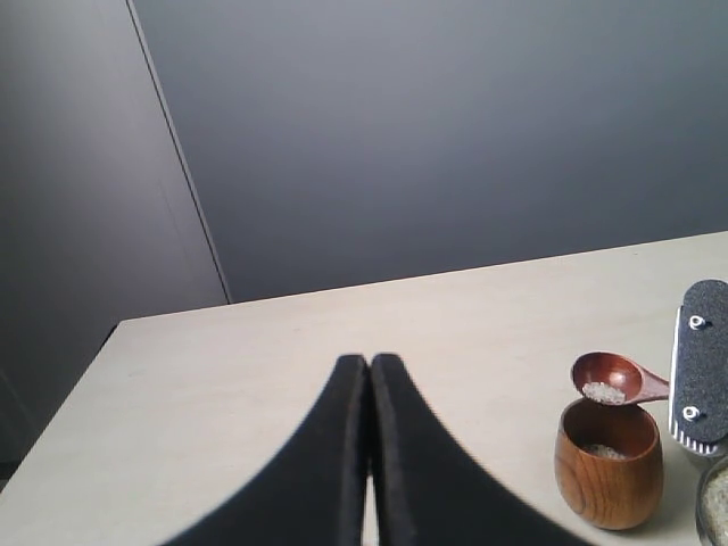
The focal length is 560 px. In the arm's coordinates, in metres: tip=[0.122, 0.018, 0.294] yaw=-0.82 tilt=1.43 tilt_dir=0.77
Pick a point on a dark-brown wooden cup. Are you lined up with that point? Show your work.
Dark-brown wooden cup: at (609, 464)
Where the gripper would land if it went straight down: below the picture
Gap right in the picture: about 0.134 m
Gap up in the picture: about 0.173 m
Picture right, in the arm's axes = (cos(yaw), sin(yaw)) = (cos(-0.82), sin(-0.82)) = (0.682, -0.731)
Picture up, in the arm's axes = (-sin(yaw), cos(yaw)) = (0.731, 0.682)
Move = gap right * picture right + gap up * picture up = 0.134 * (0.682, -0.731) + 0.173 * (0.731, 0.682) = (0.218, 0.020) m
Target = tip + move = (0.122, 0.018) + (0.218, 0.020) = (0.340, 0.038) m
Length of the move = sqrt(0.218^2 + 0.020^2) = 0.219 m
Lined up (within 0.02 m)? 0.219 >= 0.02, so no
